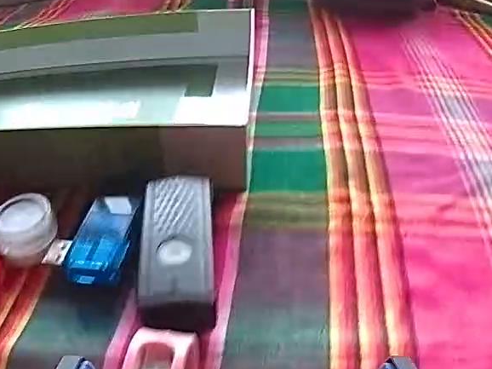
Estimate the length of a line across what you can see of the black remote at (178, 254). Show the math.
True size ≈ 2.6 cm
Edges: (140, 256), (212, 253)
Apparent size = √((212 − 140)² + (256 − 253)²) = 72 px
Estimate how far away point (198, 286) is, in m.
0.171
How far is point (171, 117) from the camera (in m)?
0.291
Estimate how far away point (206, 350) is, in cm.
17.7
